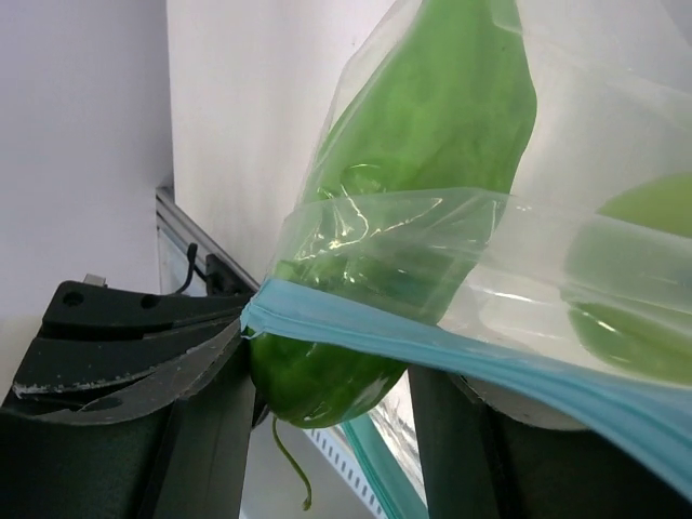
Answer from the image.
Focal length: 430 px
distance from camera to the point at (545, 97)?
about 8.4 inches
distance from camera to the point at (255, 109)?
about 16.5 inches
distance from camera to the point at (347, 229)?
about 4.0 inches
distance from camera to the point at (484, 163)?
about 4.0 inches
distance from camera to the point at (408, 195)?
about 3.9 inches
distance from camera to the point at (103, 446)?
about 1.9 inches
